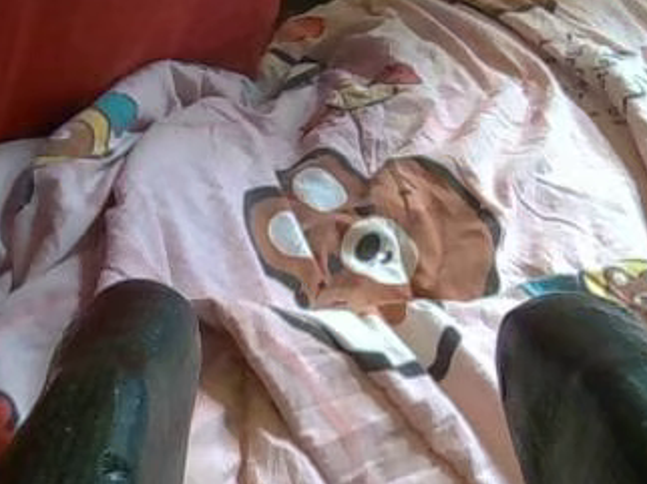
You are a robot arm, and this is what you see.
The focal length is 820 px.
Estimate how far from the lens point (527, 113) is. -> Estimated at 707 mm.
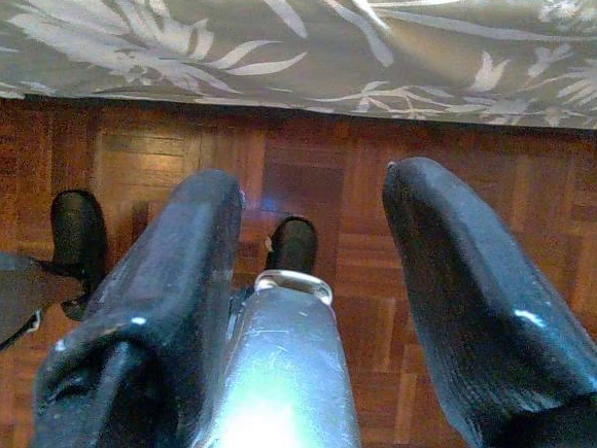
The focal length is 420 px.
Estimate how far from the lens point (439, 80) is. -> Estimated at 383 mm.
